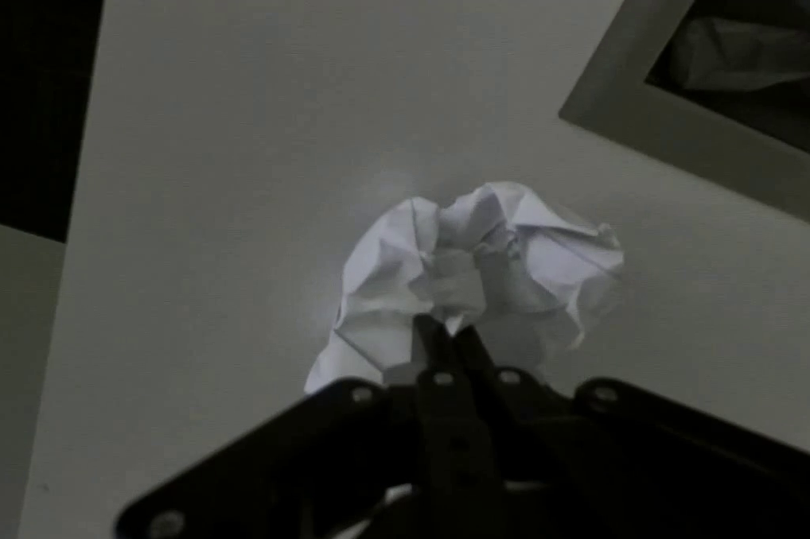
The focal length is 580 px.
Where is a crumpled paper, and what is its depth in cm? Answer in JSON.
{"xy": [457, 279], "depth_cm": 16.7}
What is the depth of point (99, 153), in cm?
17.5
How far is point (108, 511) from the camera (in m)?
0.257
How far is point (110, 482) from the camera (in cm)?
24.8
